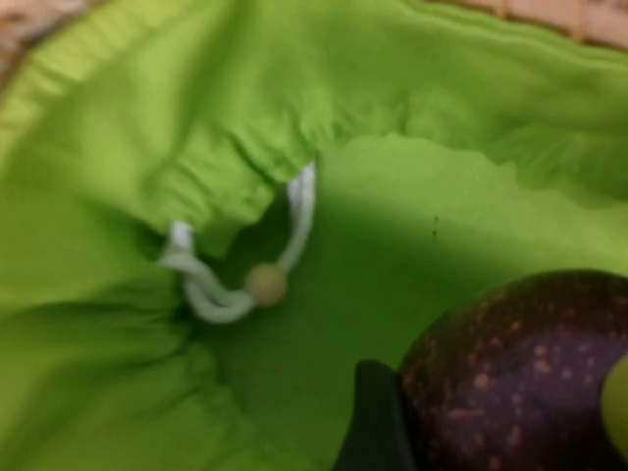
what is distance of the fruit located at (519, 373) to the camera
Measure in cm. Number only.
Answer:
10.0
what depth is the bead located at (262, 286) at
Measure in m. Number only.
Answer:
0.202
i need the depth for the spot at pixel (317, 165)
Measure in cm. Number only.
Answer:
21.0
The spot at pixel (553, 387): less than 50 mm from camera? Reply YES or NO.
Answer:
NO.
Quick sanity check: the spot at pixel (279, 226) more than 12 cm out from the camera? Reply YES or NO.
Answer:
YES.
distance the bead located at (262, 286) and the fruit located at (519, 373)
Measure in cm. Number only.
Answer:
11.5
